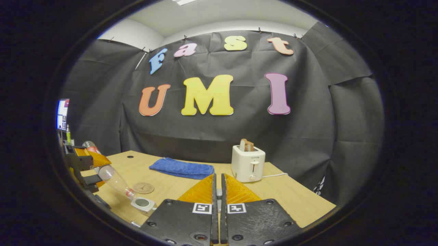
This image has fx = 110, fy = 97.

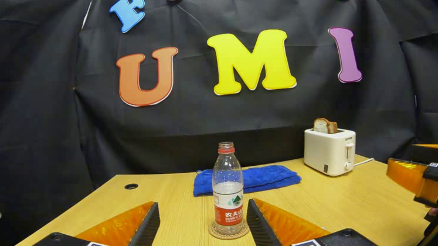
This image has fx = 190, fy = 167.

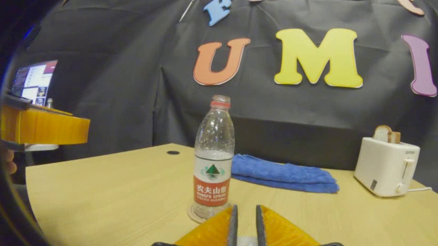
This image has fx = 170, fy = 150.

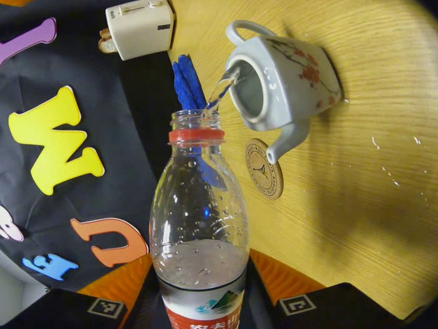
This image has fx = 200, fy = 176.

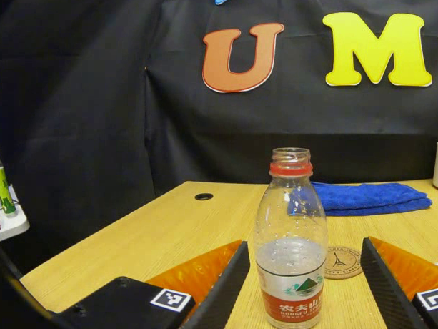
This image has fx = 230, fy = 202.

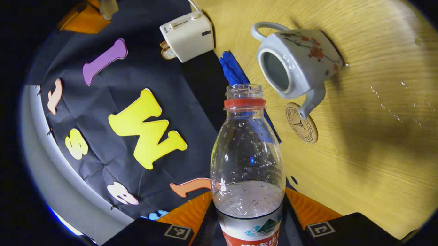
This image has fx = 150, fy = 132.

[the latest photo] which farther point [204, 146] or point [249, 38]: point [204, 146]
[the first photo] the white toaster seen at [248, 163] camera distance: 41.0 centimetres
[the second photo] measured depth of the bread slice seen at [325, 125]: 59.7 centimetres
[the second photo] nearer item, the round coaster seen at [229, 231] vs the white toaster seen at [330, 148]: the round coaster
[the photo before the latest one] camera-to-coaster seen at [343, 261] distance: 26.3 centimetres
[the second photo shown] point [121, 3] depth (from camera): 78.4 centimetres
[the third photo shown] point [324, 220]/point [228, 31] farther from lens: point [228, 31]
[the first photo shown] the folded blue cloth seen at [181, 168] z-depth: 51.4 centimetres
